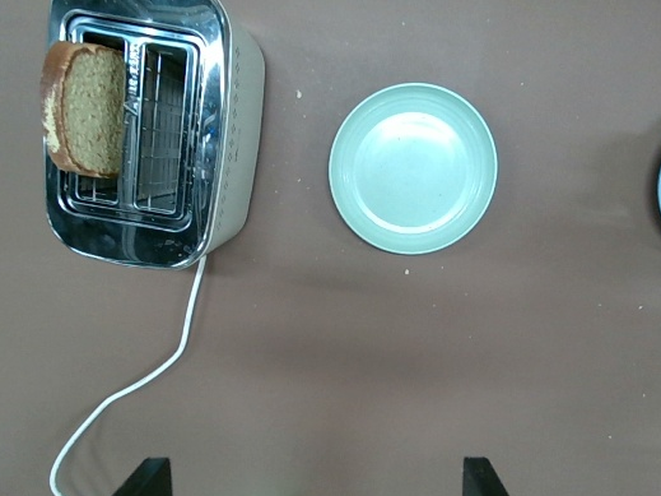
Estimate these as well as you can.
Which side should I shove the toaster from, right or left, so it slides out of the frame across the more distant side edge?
left
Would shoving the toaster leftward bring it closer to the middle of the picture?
no
